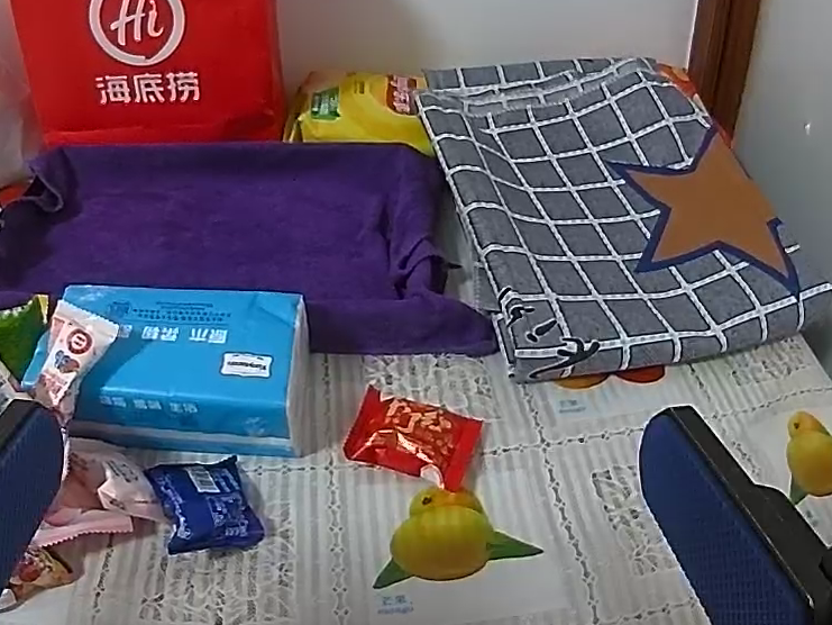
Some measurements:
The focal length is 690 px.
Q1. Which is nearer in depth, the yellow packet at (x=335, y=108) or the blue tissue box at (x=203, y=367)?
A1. blue tissue box

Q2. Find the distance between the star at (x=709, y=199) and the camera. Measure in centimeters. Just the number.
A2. 50.9

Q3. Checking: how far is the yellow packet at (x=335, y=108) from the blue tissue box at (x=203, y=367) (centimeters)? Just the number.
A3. 32.5

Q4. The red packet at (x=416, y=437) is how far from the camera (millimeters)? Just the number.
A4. 358

